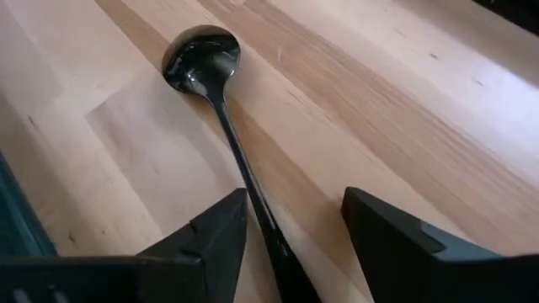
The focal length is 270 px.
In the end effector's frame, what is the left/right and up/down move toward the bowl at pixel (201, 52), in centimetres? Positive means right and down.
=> [-4.3, -5.4]
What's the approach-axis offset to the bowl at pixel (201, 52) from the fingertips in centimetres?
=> 3.2
